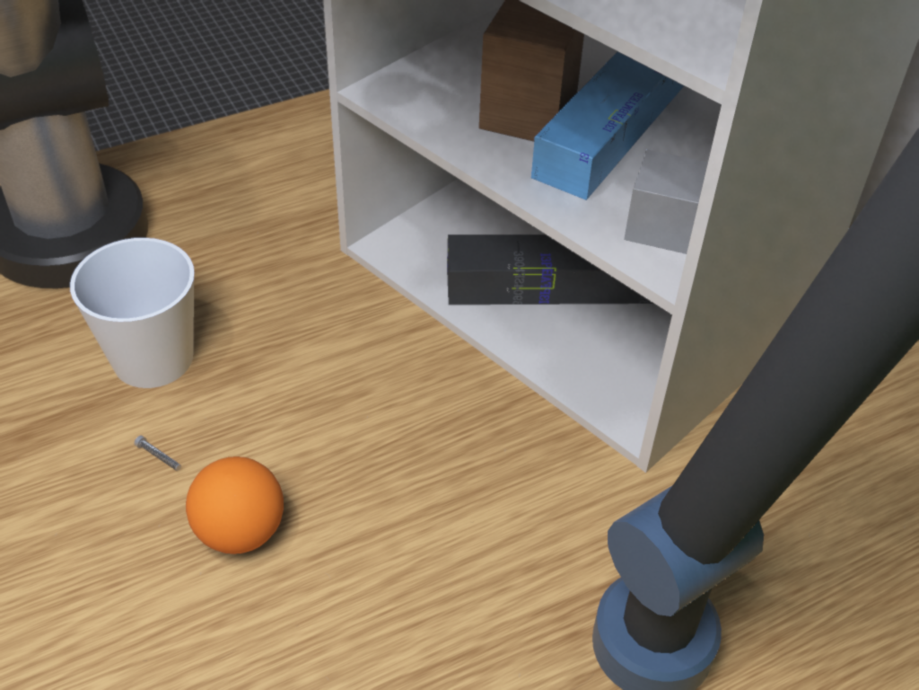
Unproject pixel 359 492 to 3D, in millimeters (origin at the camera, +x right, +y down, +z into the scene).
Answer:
(-74, 109, 826)

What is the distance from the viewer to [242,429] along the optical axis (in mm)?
864

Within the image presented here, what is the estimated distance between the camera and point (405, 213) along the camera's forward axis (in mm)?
1030

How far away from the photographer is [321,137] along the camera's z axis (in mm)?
1119

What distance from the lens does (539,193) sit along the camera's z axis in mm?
798

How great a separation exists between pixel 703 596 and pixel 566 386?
0.262 meters

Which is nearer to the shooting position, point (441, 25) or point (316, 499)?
point (316, 499)

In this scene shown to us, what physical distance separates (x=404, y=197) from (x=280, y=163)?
14.9 cm

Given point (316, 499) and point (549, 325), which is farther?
point (549, 325)

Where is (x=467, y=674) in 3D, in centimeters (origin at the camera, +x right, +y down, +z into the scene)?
(0.5, 21.5, 73.0)

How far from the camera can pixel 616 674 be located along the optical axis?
2.349 ft

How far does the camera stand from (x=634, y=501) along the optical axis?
2.714 ft

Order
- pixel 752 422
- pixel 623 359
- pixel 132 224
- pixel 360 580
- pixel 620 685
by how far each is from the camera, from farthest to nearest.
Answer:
pixel 132 224 > pixel 623 359 > pixel 360 580 > pixel 620 685 > pixel 752 422

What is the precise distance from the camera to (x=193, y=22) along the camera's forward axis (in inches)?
112.10

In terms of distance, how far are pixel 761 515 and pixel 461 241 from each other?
0.434m

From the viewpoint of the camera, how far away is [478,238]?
94.8 cm

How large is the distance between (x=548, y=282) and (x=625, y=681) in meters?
0.347

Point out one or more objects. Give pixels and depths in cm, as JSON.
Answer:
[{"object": "block", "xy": [527, 70], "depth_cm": 79.7}, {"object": "box", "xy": [527, 273], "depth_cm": 92.5}]
